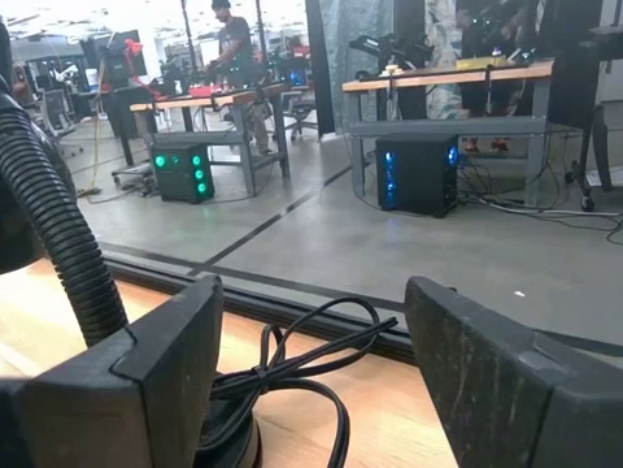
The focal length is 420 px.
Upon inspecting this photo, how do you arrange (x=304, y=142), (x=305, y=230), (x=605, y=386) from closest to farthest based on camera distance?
1. (x=605, y=386)
2. (x=305, y=230)
3. (x=304, y=142)

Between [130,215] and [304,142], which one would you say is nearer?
[130,215]

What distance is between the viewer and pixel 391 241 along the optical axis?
2.241 meters

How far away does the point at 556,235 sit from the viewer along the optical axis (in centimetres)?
211.7

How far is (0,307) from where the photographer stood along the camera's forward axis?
0.486m

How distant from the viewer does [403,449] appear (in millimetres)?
274

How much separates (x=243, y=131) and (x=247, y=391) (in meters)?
2.822

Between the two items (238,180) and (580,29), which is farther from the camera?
(238,180)

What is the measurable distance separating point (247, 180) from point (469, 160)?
5.236 feet

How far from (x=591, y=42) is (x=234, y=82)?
2070 millimetres

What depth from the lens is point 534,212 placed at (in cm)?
240.6

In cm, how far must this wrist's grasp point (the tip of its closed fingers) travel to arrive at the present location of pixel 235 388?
19.6

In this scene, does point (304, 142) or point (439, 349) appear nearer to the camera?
point (439, 349)

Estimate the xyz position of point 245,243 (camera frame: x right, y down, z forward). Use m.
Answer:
(-0.378, 0.055, 2.382)

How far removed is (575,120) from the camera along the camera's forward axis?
2.222 meters

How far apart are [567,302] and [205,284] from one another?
1.817 meters

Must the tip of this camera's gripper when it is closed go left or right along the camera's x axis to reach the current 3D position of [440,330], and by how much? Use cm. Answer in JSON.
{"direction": "right", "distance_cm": 2.5}

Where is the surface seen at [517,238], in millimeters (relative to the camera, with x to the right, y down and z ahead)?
(1000, 22, 2140)

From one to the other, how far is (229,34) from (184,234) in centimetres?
145.4

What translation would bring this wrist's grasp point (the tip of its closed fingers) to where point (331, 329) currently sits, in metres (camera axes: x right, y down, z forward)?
(0.016, 0.066, 0.270)

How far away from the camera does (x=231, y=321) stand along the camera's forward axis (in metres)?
0.420

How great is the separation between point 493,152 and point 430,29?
984 mm

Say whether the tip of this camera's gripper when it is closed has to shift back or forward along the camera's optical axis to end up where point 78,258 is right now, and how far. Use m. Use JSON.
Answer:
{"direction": "forward", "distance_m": 0.062}

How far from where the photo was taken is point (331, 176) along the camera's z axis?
344.5 cm

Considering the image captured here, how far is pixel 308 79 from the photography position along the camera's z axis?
3.877 meters

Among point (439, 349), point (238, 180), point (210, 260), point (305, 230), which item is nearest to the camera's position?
point (439, 349)

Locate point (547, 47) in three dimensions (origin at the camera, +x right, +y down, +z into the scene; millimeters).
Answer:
(1245, -990, 2333)
